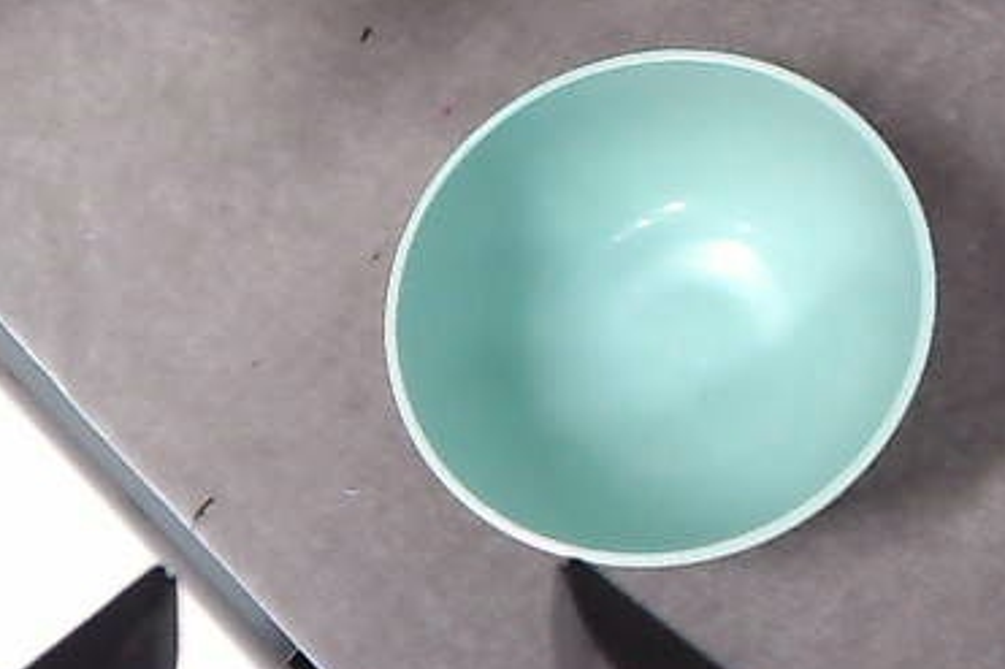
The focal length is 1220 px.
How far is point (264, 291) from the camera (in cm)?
37.6
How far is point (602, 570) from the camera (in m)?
0.311
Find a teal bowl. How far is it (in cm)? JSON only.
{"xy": [659, 293], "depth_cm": 32.2}
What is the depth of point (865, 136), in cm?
25.1
